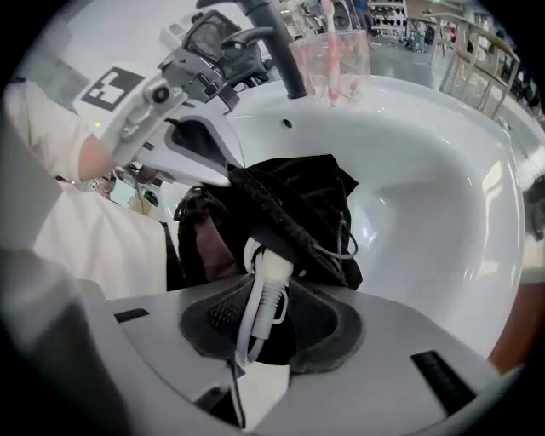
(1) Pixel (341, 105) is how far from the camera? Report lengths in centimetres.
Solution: 12.0
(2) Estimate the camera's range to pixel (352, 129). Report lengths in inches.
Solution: 5.2
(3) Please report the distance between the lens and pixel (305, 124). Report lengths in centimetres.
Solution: 17.6
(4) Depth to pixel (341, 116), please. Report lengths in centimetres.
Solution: 12.8
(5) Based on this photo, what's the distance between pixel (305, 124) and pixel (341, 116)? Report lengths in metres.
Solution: 0.062
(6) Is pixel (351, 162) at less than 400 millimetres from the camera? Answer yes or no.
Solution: Yes.
